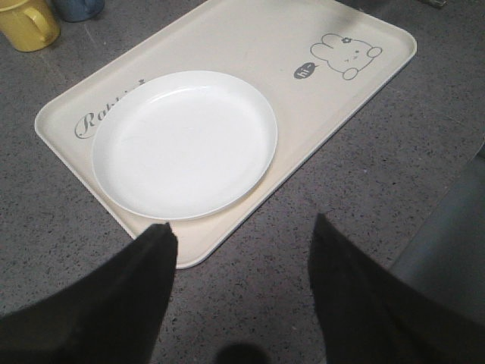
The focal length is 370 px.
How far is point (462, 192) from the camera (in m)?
0.327
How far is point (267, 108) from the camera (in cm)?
37.9
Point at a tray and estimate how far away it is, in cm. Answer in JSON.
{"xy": [317, 57], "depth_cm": 44.1}
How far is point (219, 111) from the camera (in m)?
0.401
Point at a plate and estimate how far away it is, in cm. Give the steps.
Location: (184, 145)
Endpoints: (92, 153), (276, 137)
Span in the image = sqrt((276 - 92)**2 + (153 - 137)**2) = 185 px
True span ~ 18.0 cm
Depth = focal length * true span / span in the image = 370 * 18.0 / 185 = 36.0 cm
